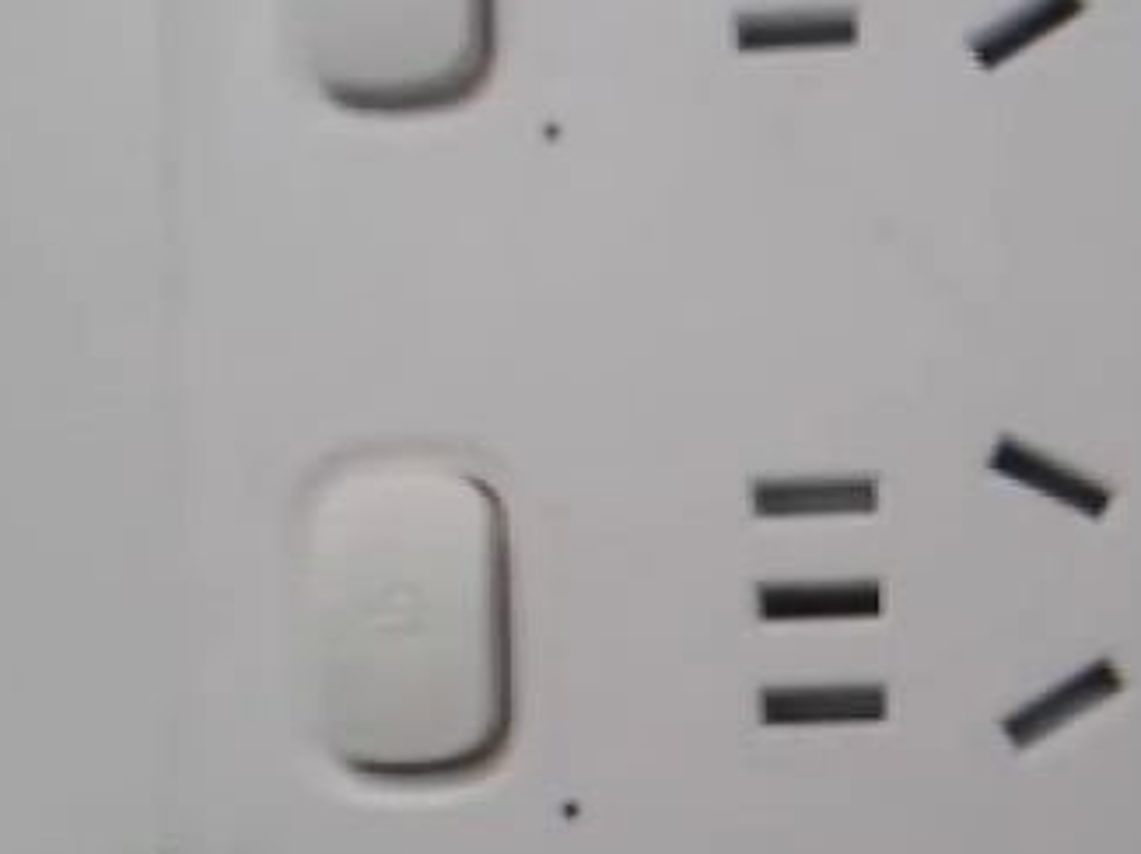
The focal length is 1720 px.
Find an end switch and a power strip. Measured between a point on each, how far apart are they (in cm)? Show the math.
End switch: at (400, 607), depth ≈ 9.9 cm
Power strip: at (740, 526), depth ≈ 9.8 cm
Difference across the image ≈ 2.0 cm
Depth difference = 9.9 − 9.8 = 0.1 cm
Distance = √(difference across the image² + depth difference²) = √(2.0² + 0.1²) = 2.0 cm
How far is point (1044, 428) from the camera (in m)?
0.10
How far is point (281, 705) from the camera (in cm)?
9.9
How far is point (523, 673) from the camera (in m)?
0.10
